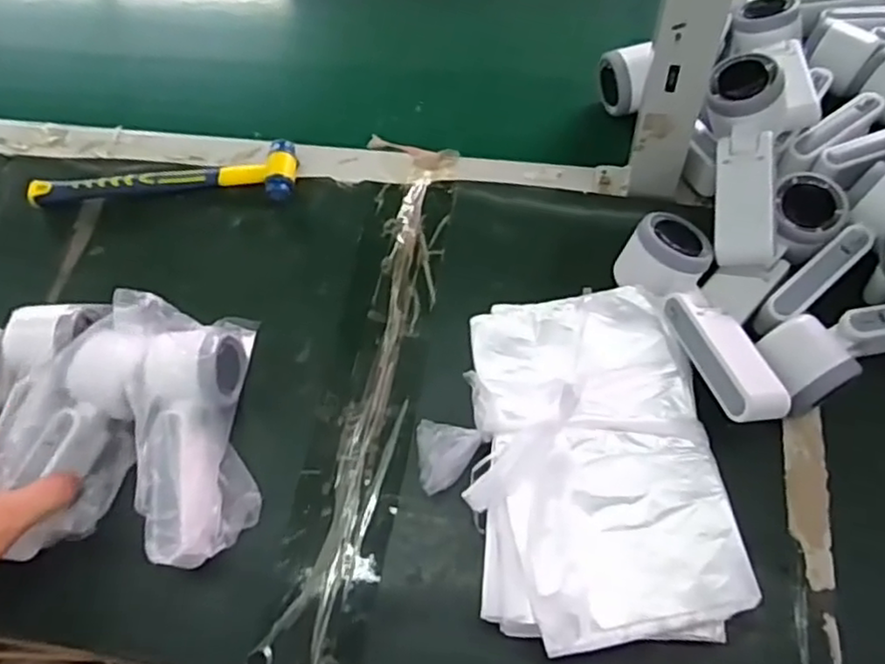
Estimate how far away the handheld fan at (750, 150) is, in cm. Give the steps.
Edges: (745, 55), (745, 272)
Actual span across the line of sight ≈ 16.6 cm
Span in the image = 272 − 55 = 217 px
Focal length ≈ 680 px
Distance from the camera = focal length × actual span ÷ span in the image = 680 × 16.6 ÷ 217 = 52.0 cm
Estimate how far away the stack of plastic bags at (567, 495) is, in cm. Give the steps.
Edges: (514, 304), (622, 646)
Actual span across the line of sight ≈ 24.2 cm
Span in the image = √((622 − 514)² + (646 − 304)²) = 359 px
Distance from the camera = focal length × actual span ÷ span in the image = 680 × 24.2 ÷ 359 = 45.8 cm
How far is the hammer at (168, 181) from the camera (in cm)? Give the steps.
Edges: (29, 181), (298, 171)
Actual span across the line of sight ≈ 24.8 cm
Span in the image = √((298 − 29)² + (181 − 171)²) = 269 px
Distance from the camera = focal length × actual span ÷ span in the image = 680 × 24.8 ÷ 269 = 62.7 cm
